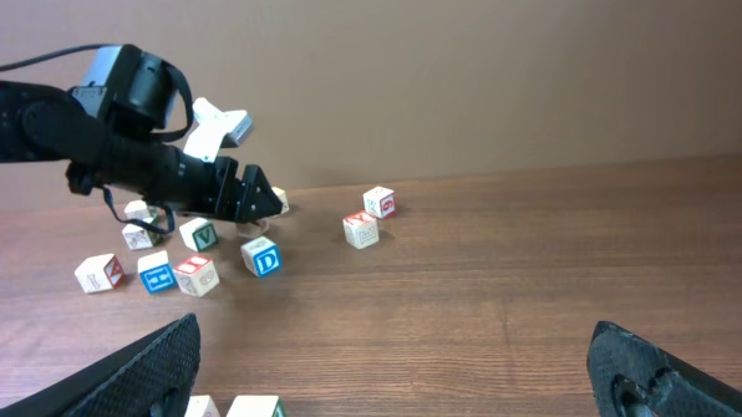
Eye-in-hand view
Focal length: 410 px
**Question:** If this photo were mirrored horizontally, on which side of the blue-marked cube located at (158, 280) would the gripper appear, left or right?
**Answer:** left

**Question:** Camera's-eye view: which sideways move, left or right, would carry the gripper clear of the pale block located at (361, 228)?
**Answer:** right

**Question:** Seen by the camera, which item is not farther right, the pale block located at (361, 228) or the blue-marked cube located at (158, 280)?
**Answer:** the blue-marked cube

